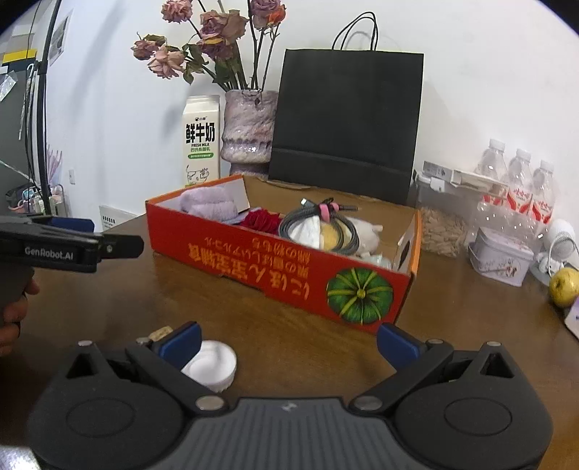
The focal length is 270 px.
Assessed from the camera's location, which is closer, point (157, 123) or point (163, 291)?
point (163, 291)

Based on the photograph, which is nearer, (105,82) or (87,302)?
(87,302)

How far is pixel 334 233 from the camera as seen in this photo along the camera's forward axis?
301mm

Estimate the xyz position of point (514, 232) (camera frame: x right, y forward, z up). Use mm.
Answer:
(416, 369, 52)

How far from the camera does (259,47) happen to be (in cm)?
35.3

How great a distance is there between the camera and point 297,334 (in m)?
0.230

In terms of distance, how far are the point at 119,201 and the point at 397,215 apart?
3.378 ft

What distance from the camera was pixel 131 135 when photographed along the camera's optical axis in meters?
0.751

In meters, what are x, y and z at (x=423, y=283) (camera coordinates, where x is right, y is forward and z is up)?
(0.175, 0.322, -0.029)

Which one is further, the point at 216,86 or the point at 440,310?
the point at 216,86

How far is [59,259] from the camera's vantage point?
12.5 centimetres

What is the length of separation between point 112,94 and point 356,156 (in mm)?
980

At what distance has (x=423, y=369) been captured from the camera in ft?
0.224

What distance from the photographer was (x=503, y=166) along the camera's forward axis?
1.189 ft

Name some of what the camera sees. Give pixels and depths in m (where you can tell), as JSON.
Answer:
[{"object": "yellow-green apple", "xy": [564, 287]}, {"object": "small tin", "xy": [501, 259], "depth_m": 0.331}, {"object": "white round cap", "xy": [214, 365], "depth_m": 0.172}]

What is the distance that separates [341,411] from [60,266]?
7.05 inches

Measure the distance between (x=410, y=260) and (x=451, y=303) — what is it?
0.113m

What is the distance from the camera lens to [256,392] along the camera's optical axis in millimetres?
174
